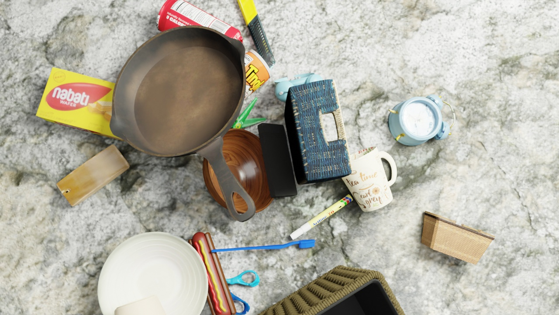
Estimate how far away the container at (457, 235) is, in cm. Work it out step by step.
Edge pixels: (423, 212), (494, 239)
True span across the line of sight ≈ 13.7 cm
Span in pixels = √((494 − 423)² + (239 − 212)²) = 76 px
Focal length ≈ 400 px
Depth = focal length × true span / span in pixels = 400 × 13.7 / 76 = 72.1 cm
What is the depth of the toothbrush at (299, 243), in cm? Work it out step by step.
Edge pixels: (211, 251), (315, 243)
True span across the line of sight ≈ 18.3 cm
Span in pixels = √((315 − 211)² + (251 − 243)²) = 104 px
Depth = focal length × true span / span in pixels = 400 × 18.3 / 104 = 70.4 cm
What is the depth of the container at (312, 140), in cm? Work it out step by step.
Edge pixels: (306, 83), (325, 181)
True span across the line of sight ≈ 16.3 cm
Span in pixels = √((325 − 306)² + (181 − 83)²) = 100 px
Depth = focal length × true span / span in pixels = 400 × 16.3 / 100 = 65.2 cm
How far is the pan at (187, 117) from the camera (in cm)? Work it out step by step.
Edge pixels: (236, 39), (236, 220)
True span across the line of sight ≈ 28.2 cm
Span in pixels = 220 − 39 = 181 px
Depth = focal length × true span / span in pixels = 400 × 28.2 / 181 = 62.3 cm
